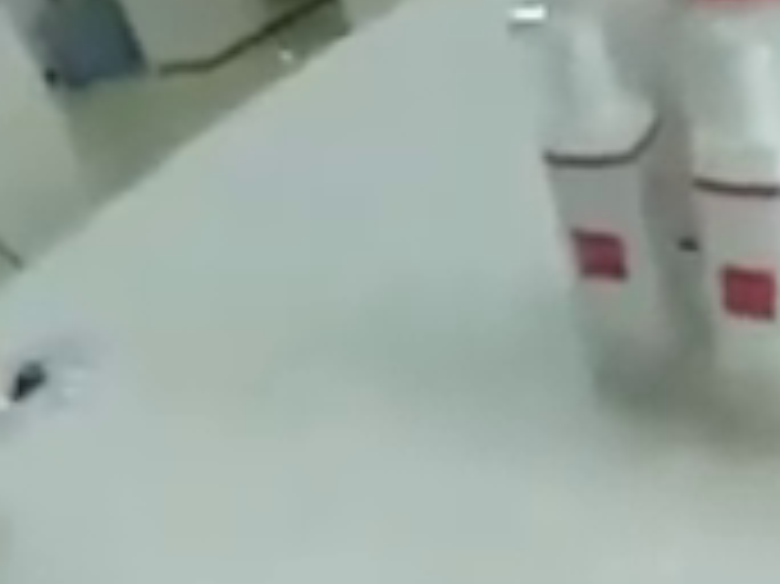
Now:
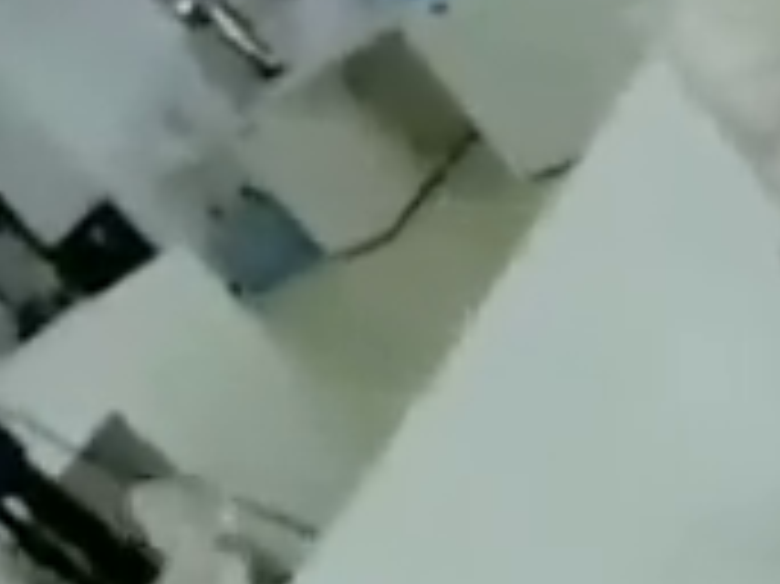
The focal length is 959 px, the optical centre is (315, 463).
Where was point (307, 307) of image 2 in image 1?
[113, 111]
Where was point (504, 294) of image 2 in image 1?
[281, 91]
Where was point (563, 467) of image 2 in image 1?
[274, 239]
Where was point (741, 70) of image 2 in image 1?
out of view
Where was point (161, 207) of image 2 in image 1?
out of view
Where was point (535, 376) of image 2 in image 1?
[280, 160]
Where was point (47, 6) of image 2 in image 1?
out of view
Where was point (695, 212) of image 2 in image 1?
[490, 61]
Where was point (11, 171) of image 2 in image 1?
out of view
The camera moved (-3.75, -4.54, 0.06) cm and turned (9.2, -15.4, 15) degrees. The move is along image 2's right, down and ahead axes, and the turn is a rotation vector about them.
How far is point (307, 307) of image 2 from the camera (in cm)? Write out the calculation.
Same point in image 1: (113, 111)
Lens distortion: too large to triangulate
Depth by eye ≈ 394.5 cm
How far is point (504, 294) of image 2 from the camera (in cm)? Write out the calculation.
Same point in image 1: (281, 91)
Lens distortion: too large to triangulate
Depth by eye ≈ 66.4 cm
